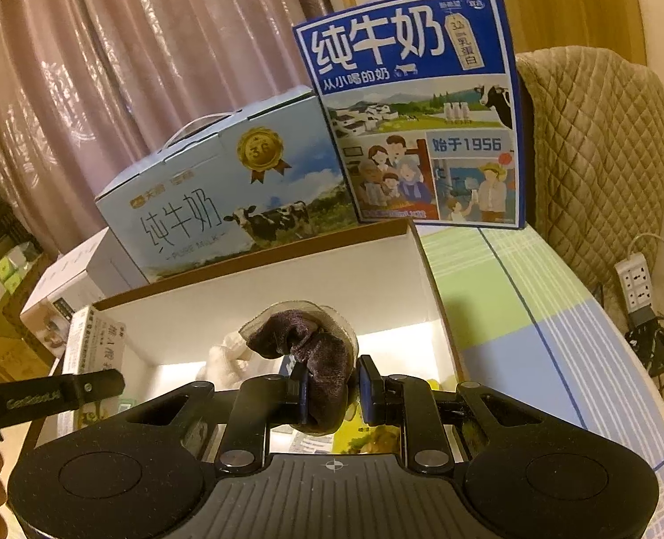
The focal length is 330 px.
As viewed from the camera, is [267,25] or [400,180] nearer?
[400,180]

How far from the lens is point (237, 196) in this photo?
1.119ft

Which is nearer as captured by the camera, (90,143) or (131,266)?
(131,266)

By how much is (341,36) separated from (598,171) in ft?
1.464

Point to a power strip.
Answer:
[636, 283]

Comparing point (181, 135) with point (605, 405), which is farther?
point (181, 135)

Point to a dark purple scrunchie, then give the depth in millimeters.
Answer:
(317,354), 122 millimeters

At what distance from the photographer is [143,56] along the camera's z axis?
89.0 centimetres

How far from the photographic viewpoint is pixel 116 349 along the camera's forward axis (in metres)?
0.203

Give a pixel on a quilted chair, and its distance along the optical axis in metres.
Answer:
(596,154), 0.373 metres

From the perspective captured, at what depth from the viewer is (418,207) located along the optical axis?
40.2 cm

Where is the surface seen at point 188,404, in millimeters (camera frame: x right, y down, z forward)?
(-38, 35, 75)

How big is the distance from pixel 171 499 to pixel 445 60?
0.357m

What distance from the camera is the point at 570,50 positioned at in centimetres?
31.7

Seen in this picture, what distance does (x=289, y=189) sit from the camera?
0.349 m

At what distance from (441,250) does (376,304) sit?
13.5 centimetres

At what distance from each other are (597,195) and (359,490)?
613mm

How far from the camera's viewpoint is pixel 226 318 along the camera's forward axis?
29.8cm

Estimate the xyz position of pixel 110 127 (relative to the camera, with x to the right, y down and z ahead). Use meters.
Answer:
(-0.883, -0.579, 1.018)

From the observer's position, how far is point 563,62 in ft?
1.052
